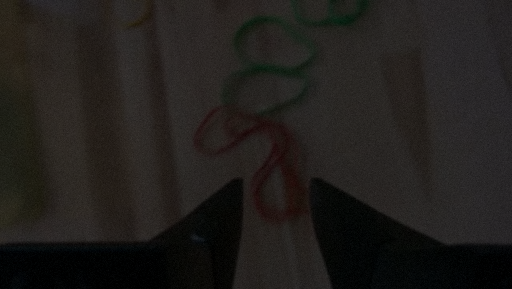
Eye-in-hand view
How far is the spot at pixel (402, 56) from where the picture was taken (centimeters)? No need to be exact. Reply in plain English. Roughly 21 centimetres.
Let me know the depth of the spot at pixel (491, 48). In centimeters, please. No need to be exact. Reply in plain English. Close to 20 centimetres.
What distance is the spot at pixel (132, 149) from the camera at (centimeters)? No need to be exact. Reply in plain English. Somewhere near 24 centimetres.
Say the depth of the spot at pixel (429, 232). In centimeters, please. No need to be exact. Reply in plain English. Close to 19 centimetres.
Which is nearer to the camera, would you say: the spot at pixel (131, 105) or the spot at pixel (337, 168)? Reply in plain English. Pretty sure it's the spot at pixel (337, 168).
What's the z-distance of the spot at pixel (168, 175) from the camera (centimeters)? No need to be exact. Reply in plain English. The camera is 23 centimetres from the spot at pixel (168, 175).
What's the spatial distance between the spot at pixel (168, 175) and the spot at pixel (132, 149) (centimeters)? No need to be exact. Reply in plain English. 4 centimetres or so.
